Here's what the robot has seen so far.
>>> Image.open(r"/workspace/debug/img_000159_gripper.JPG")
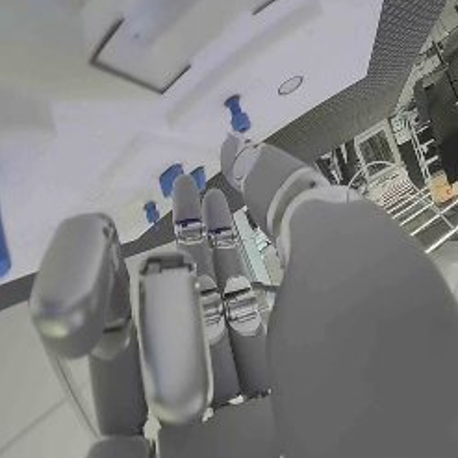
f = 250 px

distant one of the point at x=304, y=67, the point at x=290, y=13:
the point at x=304, y=67
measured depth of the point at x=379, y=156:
2084 millimeters
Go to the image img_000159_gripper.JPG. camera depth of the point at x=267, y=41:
126 millimeters
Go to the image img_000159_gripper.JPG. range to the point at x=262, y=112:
206 millimeters
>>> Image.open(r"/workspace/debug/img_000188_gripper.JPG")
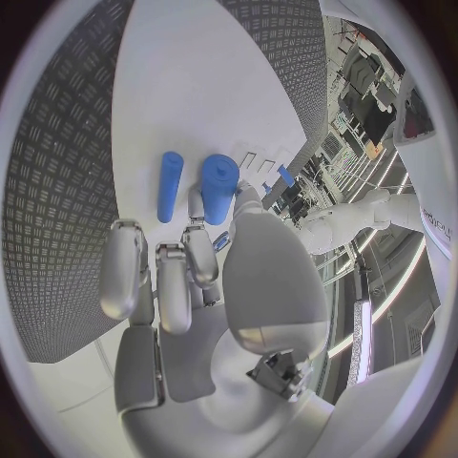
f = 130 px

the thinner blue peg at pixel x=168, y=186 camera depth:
86 millimeters
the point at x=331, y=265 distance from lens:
2143 millimeters
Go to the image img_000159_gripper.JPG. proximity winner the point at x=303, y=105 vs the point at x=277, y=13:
the point at x=277, y=13
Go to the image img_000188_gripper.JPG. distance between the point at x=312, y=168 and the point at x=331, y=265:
2519 millimeters
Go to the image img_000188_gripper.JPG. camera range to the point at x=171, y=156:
77 millimeters
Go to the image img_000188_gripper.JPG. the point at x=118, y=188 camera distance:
69 millimeters
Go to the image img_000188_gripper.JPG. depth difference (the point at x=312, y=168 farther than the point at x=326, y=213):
294 millimeters
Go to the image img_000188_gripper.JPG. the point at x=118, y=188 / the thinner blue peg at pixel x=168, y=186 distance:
37 millimeters
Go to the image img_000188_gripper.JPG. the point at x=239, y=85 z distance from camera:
73 millimeters
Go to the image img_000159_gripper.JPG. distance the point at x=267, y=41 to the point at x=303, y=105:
118 millimeters
